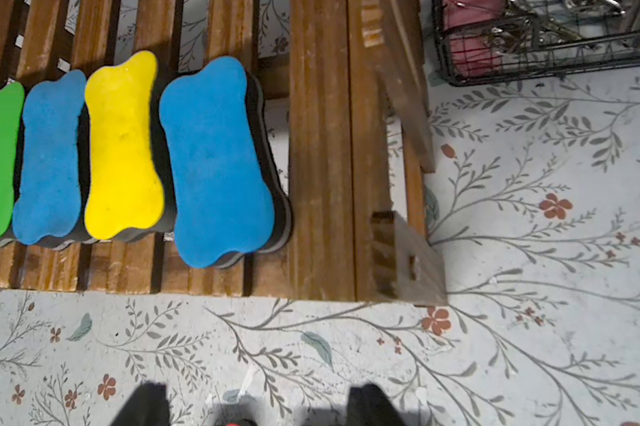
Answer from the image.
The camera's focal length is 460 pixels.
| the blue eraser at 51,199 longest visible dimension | 0.073 m |
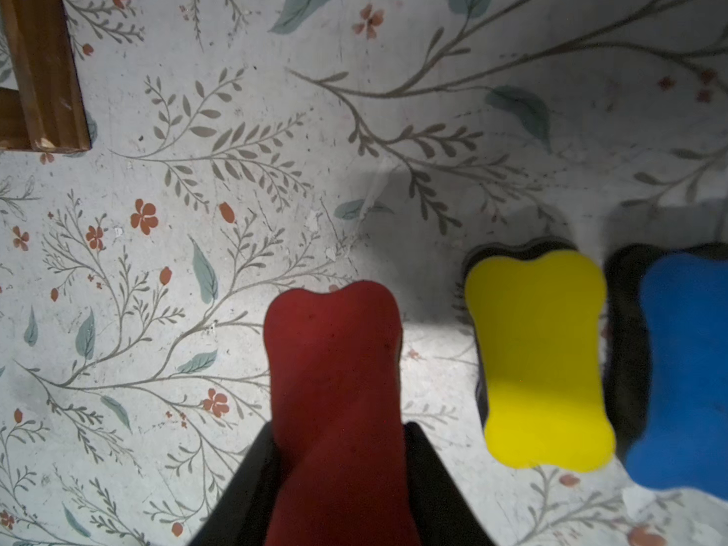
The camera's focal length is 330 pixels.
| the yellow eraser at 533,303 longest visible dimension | 0.067 m |
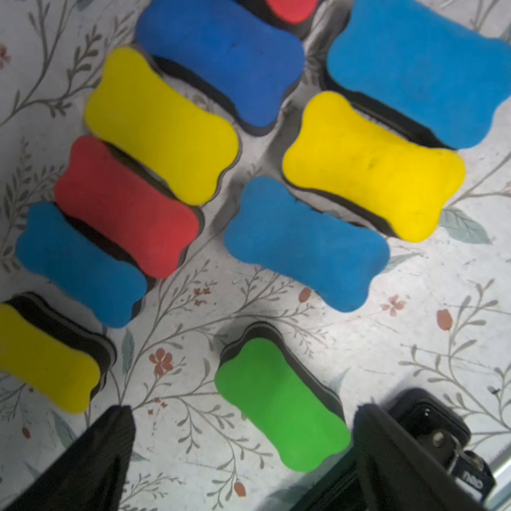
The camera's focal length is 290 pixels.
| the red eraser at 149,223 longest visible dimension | 0.066 m |
